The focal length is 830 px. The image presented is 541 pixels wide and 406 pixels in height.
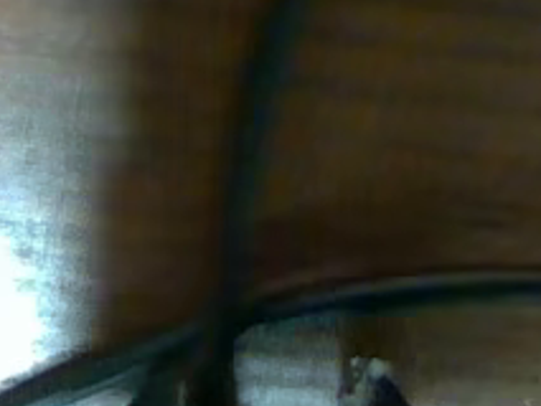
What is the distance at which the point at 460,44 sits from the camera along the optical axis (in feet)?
0.305

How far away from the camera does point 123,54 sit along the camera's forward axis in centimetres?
9.3

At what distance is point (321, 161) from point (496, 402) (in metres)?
0.037

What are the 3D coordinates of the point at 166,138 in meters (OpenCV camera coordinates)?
(-0.012, -0.008, 0.096)

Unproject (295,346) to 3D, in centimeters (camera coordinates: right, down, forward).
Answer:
(0.3, 1.7, 10.2)

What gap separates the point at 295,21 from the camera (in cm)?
9.2

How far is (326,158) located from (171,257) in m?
0.022

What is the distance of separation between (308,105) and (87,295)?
3.5 centimetres

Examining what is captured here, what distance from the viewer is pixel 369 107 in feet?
0.311

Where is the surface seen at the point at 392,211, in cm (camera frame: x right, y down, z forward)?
(1.4, 0.1, 9.8)

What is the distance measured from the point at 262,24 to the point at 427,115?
22 millimetres

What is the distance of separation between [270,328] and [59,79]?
0.039m

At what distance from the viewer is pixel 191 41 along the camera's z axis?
0.305ft

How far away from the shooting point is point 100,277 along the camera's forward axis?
10.0 centimetres

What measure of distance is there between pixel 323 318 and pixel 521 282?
24mm

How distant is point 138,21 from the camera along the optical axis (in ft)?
0.303

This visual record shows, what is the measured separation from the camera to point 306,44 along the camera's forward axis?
0.093 metres

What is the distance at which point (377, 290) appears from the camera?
100 mm
